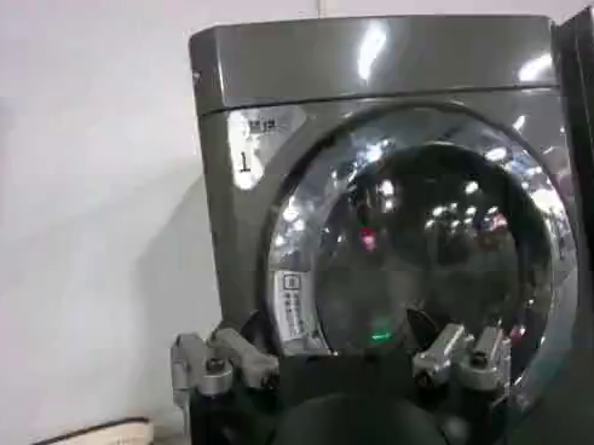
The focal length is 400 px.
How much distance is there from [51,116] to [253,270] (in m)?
1.01

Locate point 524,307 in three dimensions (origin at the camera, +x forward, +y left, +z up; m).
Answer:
(0.663, -0.391, -0.146)

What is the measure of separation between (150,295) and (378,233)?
0.86 metres

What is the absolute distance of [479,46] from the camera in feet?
2.18

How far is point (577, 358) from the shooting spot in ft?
2.37

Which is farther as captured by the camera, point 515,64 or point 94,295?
point 94,295

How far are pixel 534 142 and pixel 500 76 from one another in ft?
0.42

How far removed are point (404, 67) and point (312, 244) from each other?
0.32 metres

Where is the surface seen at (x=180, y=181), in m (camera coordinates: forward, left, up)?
(1.296, 0.370, 0.130)

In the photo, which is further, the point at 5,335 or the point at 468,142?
the point at 5,335

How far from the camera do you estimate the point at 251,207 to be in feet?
2.00

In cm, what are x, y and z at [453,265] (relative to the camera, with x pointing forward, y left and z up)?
(66.9, -26.7, -7.3)

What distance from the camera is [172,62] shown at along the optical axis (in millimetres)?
1319

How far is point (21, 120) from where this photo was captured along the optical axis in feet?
4.05

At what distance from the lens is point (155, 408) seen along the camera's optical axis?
123.4 centimetres

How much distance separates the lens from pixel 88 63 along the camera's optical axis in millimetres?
1277

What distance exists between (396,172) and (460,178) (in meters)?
0.12

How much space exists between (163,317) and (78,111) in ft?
2.26

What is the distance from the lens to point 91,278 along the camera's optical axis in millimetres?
1231

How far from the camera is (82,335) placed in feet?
3.99

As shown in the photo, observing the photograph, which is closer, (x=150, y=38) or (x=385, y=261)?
(x=385, y=261)
